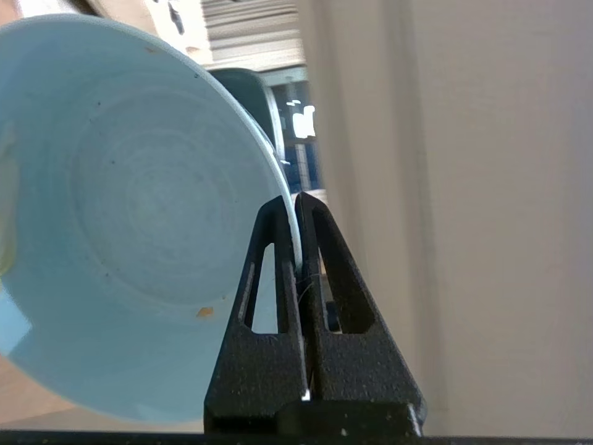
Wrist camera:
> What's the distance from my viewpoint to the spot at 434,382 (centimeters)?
About 41.2 cm.
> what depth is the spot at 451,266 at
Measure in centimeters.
About 34.0 cm.
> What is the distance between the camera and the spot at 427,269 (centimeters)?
About 37.6 cm.
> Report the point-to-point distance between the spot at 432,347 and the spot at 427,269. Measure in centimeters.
About 8.5 cm.
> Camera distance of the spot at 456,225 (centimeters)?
About 32.2 cm.
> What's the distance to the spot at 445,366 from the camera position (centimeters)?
About 38.4 cm.
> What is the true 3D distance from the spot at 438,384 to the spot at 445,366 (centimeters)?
About 3.3 cm.
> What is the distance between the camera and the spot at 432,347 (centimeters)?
About 40.1 cm.
